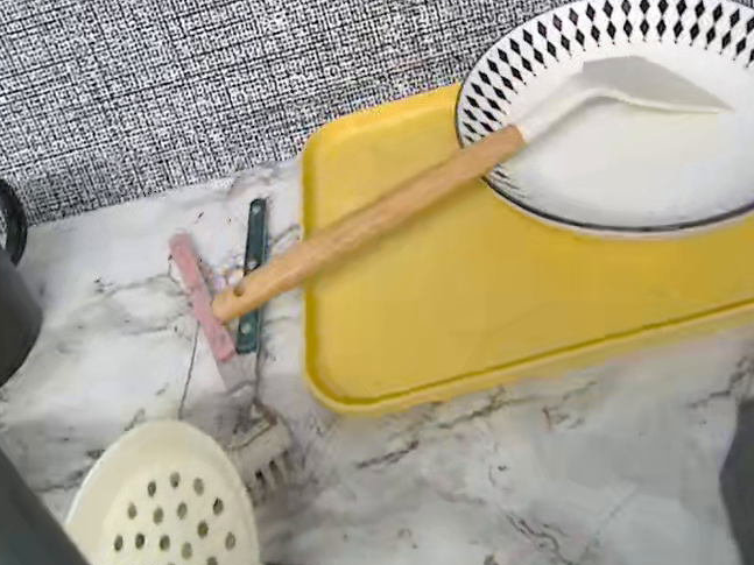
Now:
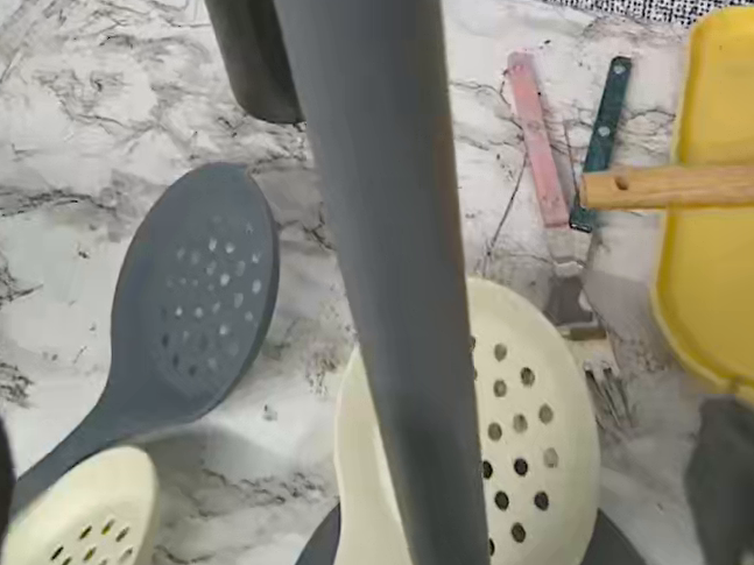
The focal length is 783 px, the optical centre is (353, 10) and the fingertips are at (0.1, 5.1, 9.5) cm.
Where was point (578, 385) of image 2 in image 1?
[233, 472]
